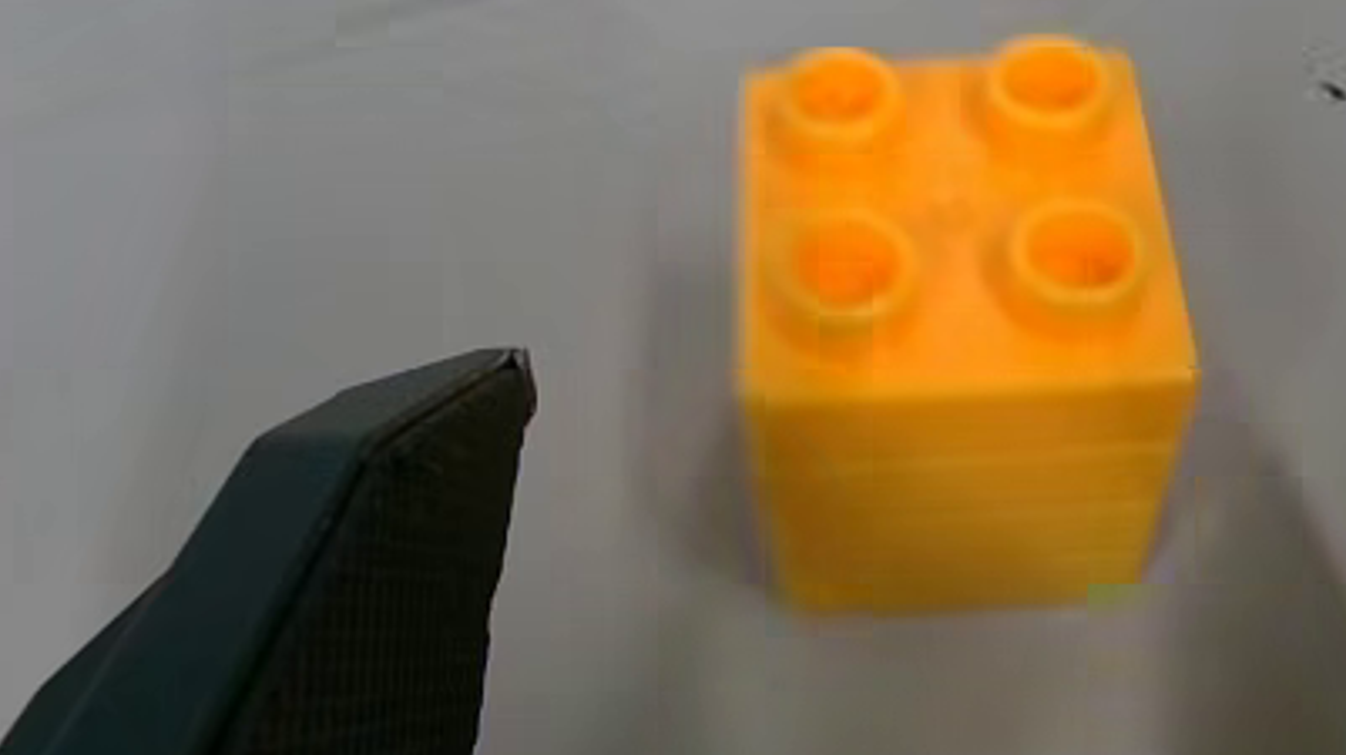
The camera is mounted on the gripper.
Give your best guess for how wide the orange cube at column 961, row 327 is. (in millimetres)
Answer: 35 mm
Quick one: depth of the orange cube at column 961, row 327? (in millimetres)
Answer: 101 mm
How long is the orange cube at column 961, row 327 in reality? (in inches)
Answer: 1.9 in
